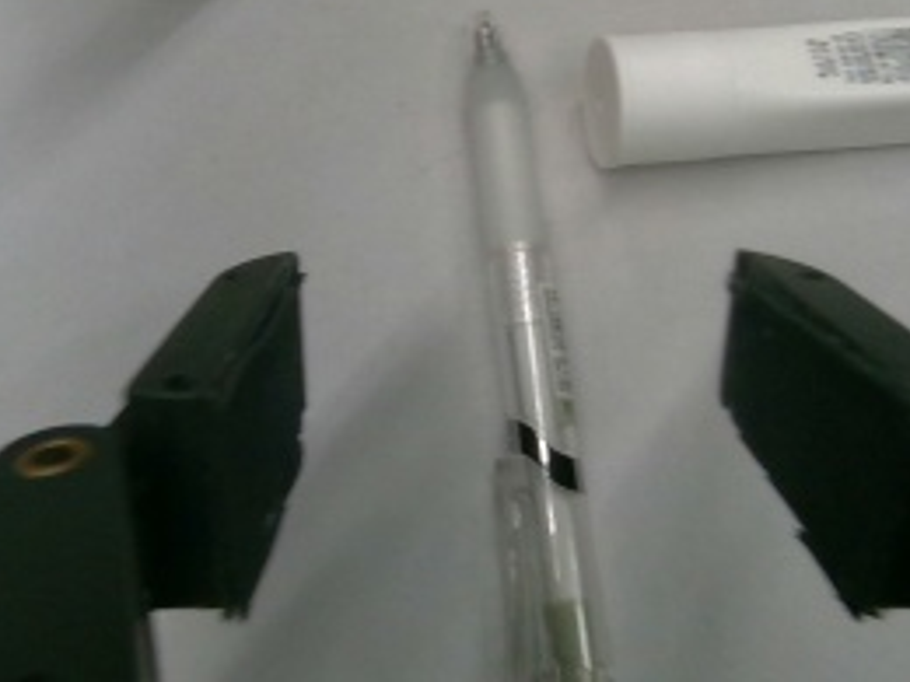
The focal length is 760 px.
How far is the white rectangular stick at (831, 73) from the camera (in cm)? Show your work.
Physical size ≈ 2.3 cm
Opposite edges: (827, 22), (837, 147)
Size in pixels = √((837 − 827)² + (147 − 22)²) = 125 px
Depth = focal length × physical size ÷ size in pixels = 760 × 2.3 ÷ 125 = 14.0 cm
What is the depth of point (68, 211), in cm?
14.7
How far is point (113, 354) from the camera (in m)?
0.14
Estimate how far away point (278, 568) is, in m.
0.12
